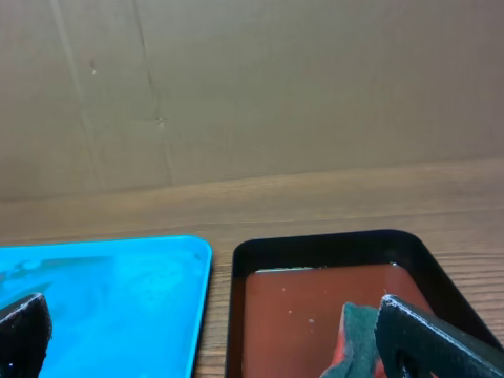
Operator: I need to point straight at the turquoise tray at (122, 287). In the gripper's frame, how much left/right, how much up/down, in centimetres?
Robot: left 10.7; down 20.3
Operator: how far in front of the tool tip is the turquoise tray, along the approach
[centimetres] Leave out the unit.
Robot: 24.5
